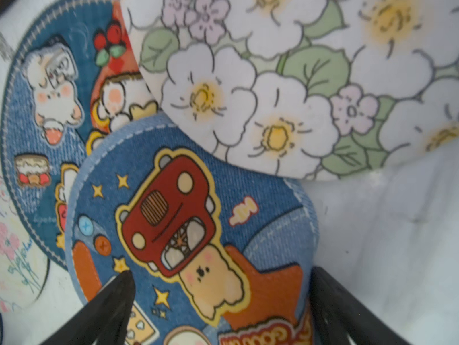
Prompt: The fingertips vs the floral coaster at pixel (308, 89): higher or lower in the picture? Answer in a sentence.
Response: In the picture, the fingertips appear lower than the floral coaster at pixel (308, 89).

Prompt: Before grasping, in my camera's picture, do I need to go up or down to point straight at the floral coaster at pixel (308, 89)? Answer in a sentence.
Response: As shown by the wrist cam, the gripper reaches the floral coaster at pixel (308, 89) in aim by moving up.

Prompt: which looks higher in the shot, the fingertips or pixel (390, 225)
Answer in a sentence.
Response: Pixel (390, 225) is higher in the shot.

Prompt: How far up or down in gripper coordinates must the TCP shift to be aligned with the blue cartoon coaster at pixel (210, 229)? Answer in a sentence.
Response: For the arm to point straight at the blue cartoon coaster at pixel (210, 229), its up/down shift in the gripper's own frame is 0.9 inches up.

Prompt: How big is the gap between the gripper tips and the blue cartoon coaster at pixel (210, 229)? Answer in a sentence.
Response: The distance from the fingertips to the blue cartoon coaster at pixel (210, 229) is 1.0 inches.

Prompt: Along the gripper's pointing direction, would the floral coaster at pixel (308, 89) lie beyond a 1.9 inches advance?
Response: no

